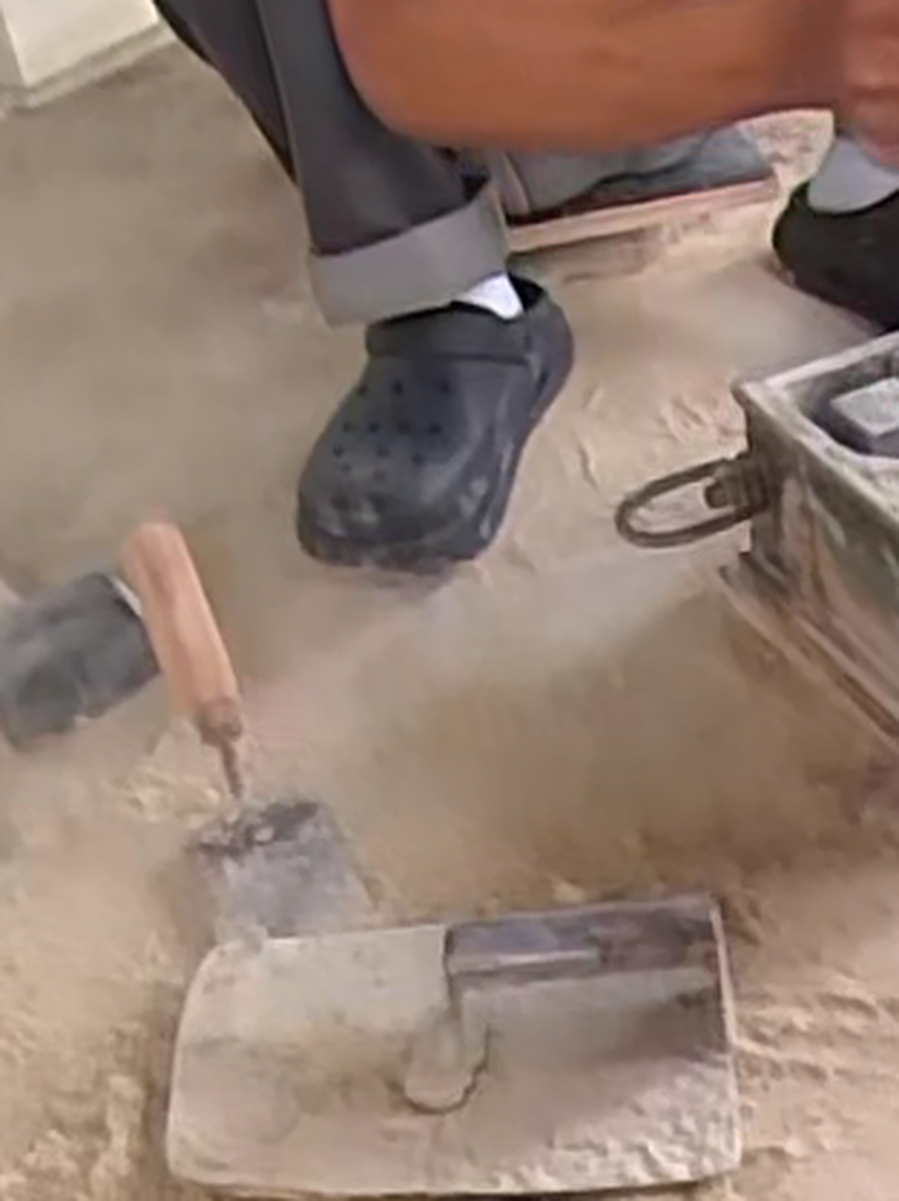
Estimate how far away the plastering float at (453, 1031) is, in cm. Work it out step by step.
Edge pixels: (167, 1099), (735, 1052)
Physical span ≈ 22.5 cm
Apparent span = √((735 − 167)² + (1099 − 1052)²) = 570 px
Focal length ≈ 1690 px
Depth = focal length × physical span ÷ apparent span = 1690 × 22.5 ÷ 570 = 66.7 cm
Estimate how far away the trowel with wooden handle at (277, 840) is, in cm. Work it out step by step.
Edge pixels: (169, 522), (272, 938)
Physical span ≈ 20.8 cm
Apparent span = √((272 − 169)² + (938 − 522)²) = 429 px
Depth = focal length × physical span ÷ apparent span = 1690 × 20.8 ÷ 429 = 81.9 cm
